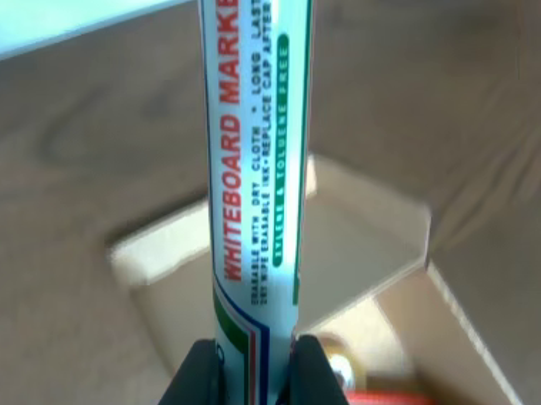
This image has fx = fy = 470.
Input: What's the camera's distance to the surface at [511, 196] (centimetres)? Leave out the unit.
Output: 49.7
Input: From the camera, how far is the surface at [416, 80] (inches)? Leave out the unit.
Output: 20.2
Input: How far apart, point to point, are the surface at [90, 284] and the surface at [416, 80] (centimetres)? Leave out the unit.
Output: 39.2
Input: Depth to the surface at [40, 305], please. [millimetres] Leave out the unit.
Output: 357
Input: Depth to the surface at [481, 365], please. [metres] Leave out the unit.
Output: 0.331
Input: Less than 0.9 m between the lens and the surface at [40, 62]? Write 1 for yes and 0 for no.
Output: 1
